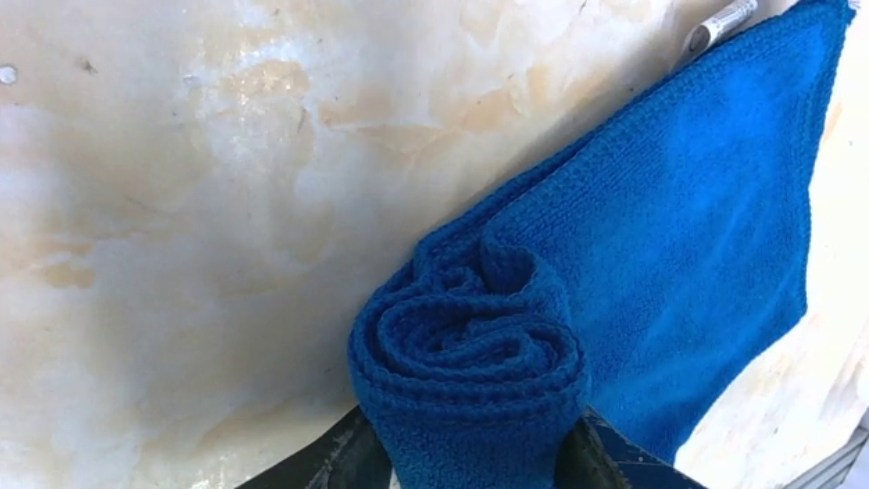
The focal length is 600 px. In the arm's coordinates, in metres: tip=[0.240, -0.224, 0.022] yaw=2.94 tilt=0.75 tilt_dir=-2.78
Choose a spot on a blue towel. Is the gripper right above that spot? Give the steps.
Blue towel: pixel (600, 293)
Where the gripper would land: (469, 407)
Error right in the picture ≈ 0.048 m
Error up in the picture ≈ 0.017 m
Picture right, in the arm's axes = (cos(yaw), sin(yaw)) = (cos(2.94), sin(2.94)) = (-0.980, 0.200)
Picture up, in the arm's axes = (-sin(yaw), cos(yaw)) = (-0.200, -0.980)
Move = error right * picture right + error up * picture up = 0.048 * (-0.980, 0.200) + 0.017 * (-0.200, -0.980) = (-0.050, -0.007) m
New position = tip + move = (0.240, -0.224) + (-0.050, -0.007) = (0.190, -0.231) m
Distance to move = sqrt((-0.050)^2 + (-0.007)^2) = 0.050 m
Lined up (within 0.02 m)? 0.050 >= 0.02, so no
